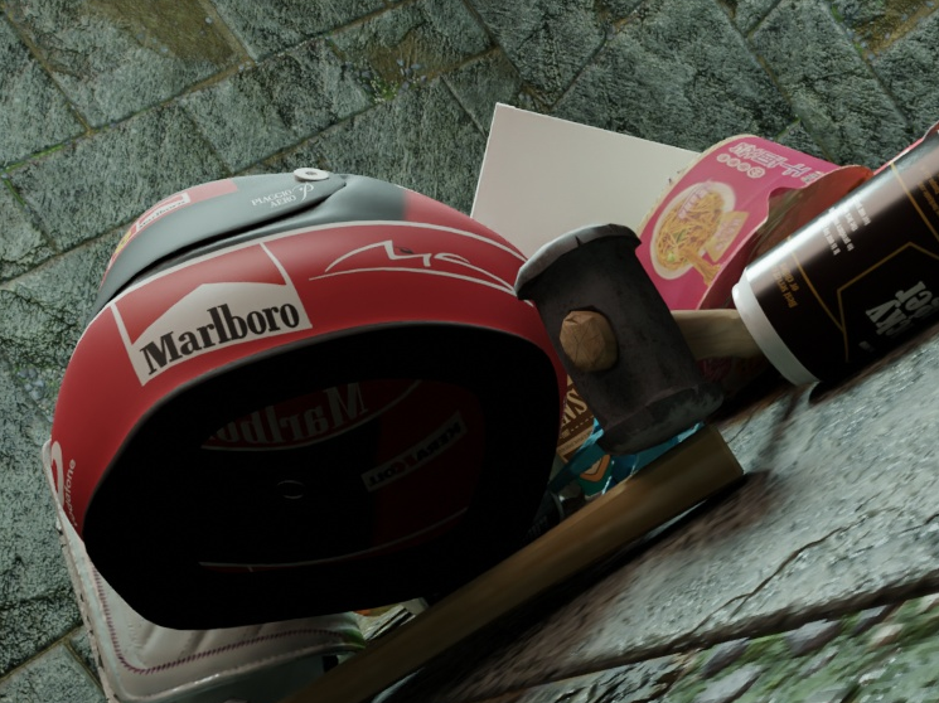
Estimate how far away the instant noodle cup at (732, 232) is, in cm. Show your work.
Edges: (855, 166), (728, 400)
True span ~ 17.1 cm
Apparent span = sqrt((855 - 728)**2 + (400 - 166)**2) = 266 px
Focal length ~ 1160 px
Depth = focal length * true span / apparent span = 1160 * 17.1 / 266 = 74.6 cm
